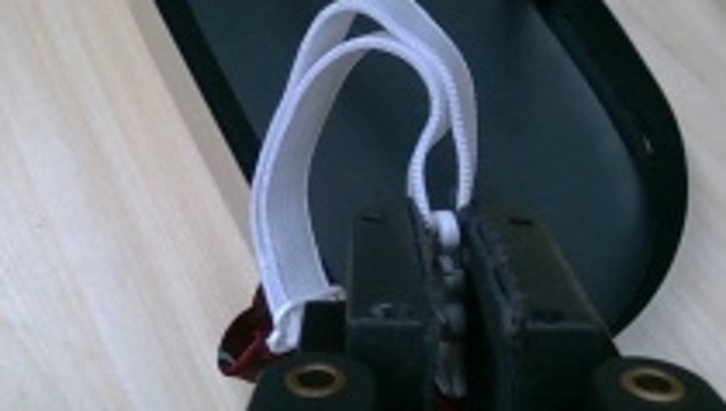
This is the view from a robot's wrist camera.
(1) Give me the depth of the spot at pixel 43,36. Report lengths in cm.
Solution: It's 33.2 centimeters away.
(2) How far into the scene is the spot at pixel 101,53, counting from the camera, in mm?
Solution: Close to 329 millimeters.
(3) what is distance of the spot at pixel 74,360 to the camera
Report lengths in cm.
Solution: 29.2 centimeters, roughly.
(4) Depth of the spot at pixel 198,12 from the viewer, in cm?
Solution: That's 33.2 centimeters.
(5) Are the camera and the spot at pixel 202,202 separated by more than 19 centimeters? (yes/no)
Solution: Yes
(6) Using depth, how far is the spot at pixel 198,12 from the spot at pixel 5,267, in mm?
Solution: Somewhere around 135 millimeters.
